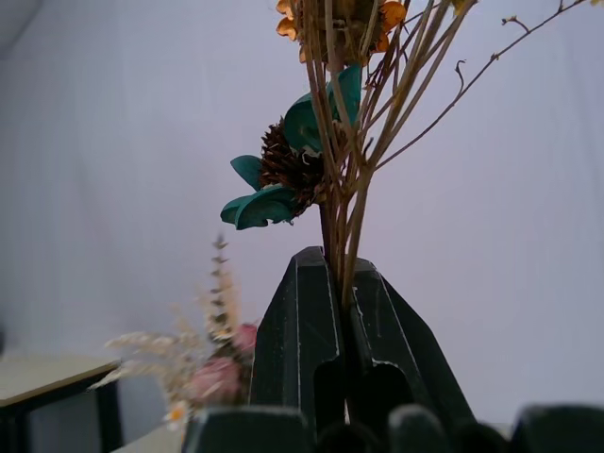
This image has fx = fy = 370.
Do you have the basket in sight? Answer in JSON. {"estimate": false}
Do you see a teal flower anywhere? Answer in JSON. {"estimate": true}
